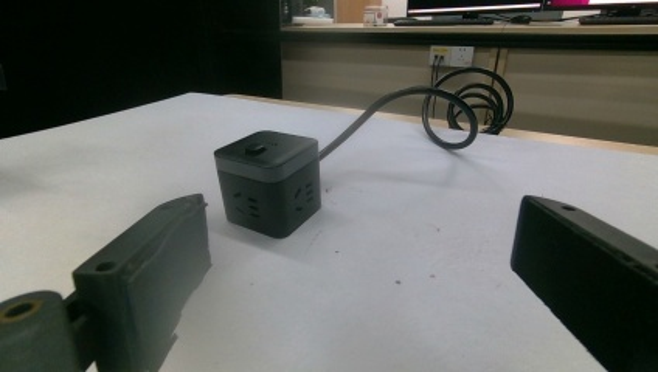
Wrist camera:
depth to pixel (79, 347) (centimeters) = 5.8
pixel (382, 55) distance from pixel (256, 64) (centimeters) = 57.7
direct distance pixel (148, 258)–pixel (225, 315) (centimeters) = 12.8
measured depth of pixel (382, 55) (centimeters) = 152.4
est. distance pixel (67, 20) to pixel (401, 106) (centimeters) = 123.5
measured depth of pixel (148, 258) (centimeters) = 6.7
